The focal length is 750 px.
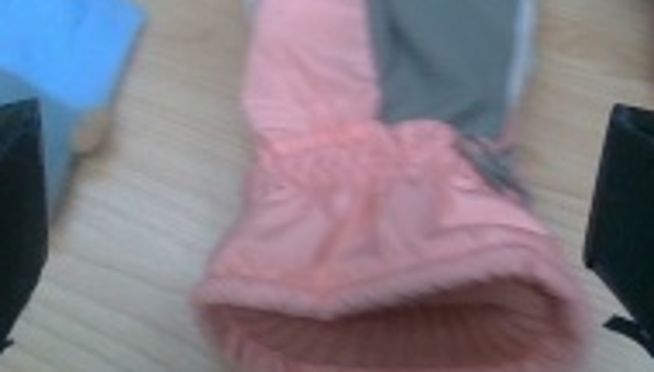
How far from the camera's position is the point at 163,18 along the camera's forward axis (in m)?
0.291

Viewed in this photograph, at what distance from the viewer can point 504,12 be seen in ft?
0.868

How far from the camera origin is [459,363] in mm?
204

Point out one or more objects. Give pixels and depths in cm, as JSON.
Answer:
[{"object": "pink-and-grey glove", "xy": [387, 129], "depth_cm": 21.8}]

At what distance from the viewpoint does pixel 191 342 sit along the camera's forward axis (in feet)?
0.724

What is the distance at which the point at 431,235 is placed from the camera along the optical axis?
0.600ft

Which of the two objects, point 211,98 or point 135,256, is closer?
point 135,256

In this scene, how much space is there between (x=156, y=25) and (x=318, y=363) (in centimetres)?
15.4

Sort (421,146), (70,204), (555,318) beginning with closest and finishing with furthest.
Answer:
(555,318), (421,146), (70,204)

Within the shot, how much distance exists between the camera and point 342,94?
22.4 centimetres

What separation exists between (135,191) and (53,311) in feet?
0.156

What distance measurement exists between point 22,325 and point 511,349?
0.453 ft

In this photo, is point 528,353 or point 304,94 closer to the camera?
point 528,353

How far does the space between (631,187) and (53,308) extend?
17.9 cm

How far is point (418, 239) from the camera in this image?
18.3 centimetres

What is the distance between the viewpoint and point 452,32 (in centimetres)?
24.9

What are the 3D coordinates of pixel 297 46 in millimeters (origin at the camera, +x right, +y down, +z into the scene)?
(-9, -43, 229)

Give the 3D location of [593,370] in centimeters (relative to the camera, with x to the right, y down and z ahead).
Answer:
(7.4, 5.1, 22.5)
